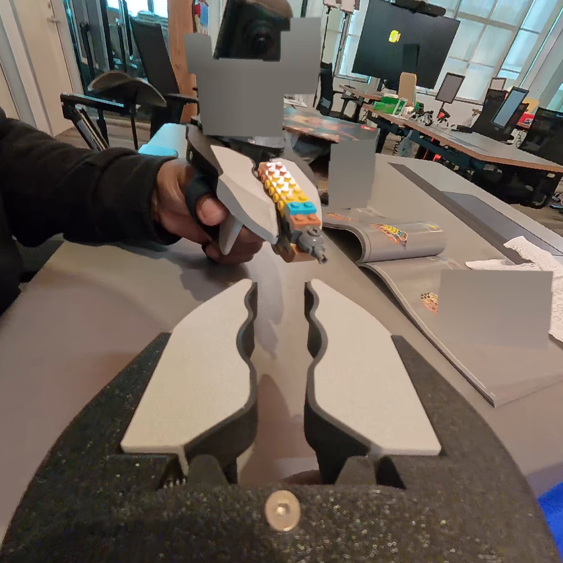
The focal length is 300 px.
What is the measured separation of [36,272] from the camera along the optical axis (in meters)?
0.288

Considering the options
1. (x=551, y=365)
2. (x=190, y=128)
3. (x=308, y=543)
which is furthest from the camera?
(x=551, y=365)

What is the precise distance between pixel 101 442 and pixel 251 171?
18.3 cm

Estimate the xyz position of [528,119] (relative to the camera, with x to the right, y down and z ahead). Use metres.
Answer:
(3.319, -2.146, 4.205)

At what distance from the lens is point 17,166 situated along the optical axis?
29.5 cm

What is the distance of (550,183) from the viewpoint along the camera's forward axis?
2416 millimetres

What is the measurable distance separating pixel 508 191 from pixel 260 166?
297.8 cm

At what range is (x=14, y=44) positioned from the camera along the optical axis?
249.4 centimetres

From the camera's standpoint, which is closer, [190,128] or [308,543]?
[308,543]

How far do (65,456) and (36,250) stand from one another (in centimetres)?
35.0

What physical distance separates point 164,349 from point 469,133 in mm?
3659

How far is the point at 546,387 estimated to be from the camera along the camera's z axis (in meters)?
0.241

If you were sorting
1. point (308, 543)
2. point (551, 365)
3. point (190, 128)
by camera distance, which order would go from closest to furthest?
point (308, 543), point (190, 128), point (551, 365)

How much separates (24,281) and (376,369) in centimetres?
32.4

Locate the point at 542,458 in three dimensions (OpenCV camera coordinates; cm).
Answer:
(17.4, 11.9, 18.9)

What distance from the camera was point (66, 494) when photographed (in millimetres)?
51

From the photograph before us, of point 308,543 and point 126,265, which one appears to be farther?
point 126,265

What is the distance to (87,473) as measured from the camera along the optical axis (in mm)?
55

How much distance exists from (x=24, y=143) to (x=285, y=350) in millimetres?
325

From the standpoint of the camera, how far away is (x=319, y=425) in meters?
0.068

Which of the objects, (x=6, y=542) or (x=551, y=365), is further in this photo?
(x=551, y=365)

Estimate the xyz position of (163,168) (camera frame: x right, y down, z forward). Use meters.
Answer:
(-0.108, -0.101, 0.283)

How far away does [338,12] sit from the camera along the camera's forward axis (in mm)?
4975
